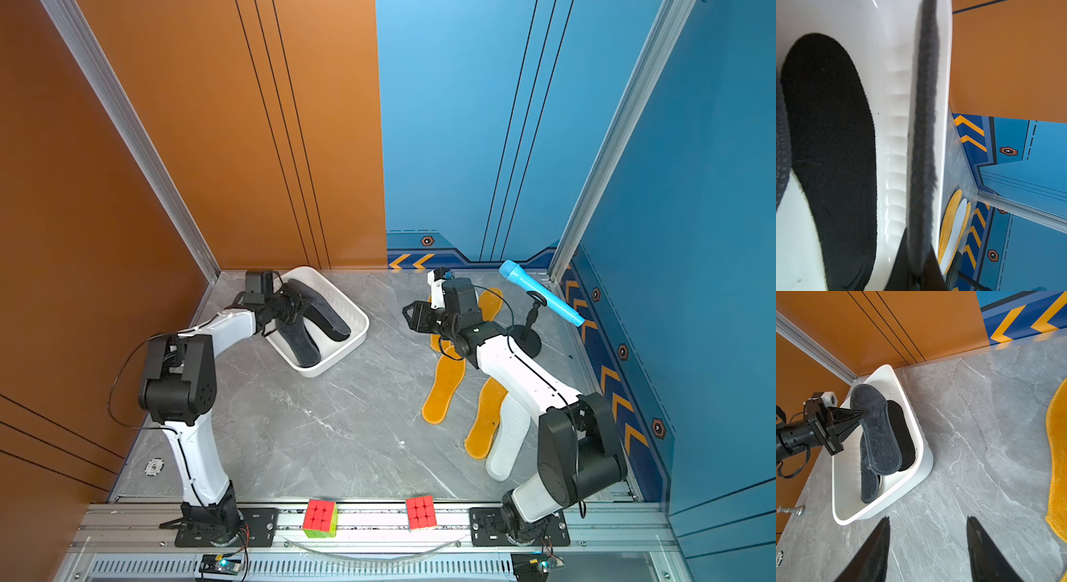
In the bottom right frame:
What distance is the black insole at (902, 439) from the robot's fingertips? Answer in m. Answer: 0.319 metres.
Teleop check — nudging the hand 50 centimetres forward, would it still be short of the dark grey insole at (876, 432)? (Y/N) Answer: N.
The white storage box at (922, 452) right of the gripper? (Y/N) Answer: N.
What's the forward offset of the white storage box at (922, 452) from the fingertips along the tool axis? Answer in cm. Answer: 17.8 centimetres.
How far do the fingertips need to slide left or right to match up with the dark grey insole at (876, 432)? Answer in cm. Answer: 11.2 centimetres to the left.
